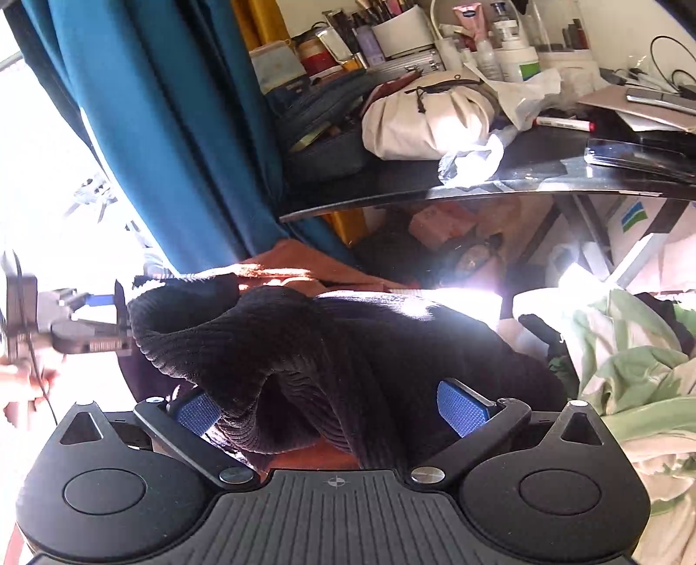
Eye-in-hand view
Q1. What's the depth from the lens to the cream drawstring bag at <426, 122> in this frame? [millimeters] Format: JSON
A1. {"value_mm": 378}

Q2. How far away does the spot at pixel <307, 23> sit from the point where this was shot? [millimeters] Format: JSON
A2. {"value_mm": 572}

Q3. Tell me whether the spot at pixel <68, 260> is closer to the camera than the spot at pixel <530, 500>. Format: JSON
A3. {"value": false}

